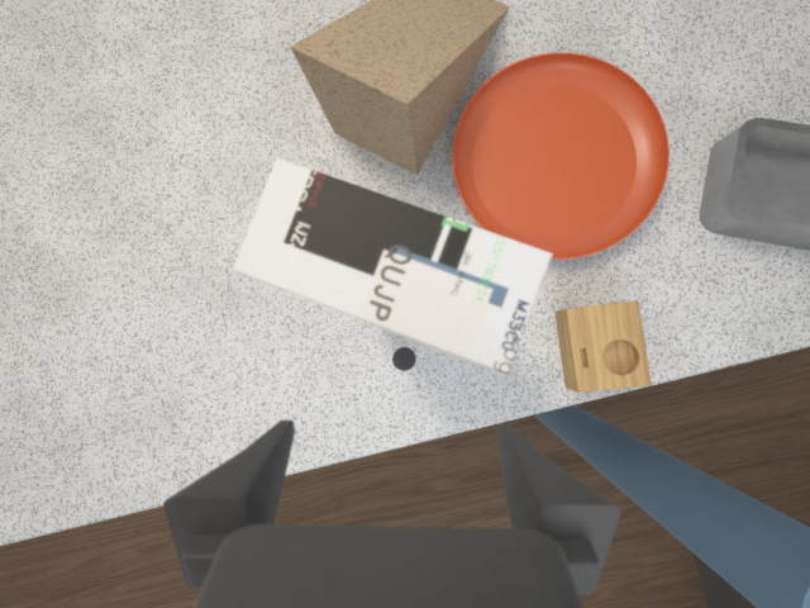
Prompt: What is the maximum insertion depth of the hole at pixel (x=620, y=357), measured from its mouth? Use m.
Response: Approximately 0.010 meters.

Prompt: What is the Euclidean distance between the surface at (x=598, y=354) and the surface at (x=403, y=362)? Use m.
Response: Approximately 0.161 meters.

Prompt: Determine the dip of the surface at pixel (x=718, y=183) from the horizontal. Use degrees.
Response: Approximately 90 deg.

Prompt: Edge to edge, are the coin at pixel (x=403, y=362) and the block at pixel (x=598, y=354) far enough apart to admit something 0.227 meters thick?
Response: No.

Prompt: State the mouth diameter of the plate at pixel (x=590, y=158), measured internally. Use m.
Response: Approximately 0.178 meters.

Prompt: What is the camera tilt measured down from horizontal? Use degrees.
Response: Approximately 84 deg.

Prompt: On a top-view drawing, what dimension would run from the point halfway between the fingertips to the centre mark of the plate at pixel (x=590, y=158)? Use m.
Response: Approximately 0.218 meters.

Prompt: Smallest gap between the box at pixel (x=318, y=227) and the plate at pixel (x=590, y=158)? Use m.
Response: Approximately 0.057 meters.

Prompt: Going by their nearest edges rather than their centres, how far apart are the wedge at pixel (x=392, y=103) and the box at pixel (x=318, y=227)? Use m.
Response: Approximately 0.095 meters.

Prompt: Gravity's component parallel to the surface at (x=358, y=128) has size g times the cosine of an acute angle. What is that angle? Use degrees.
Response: Approximately 0 deg.

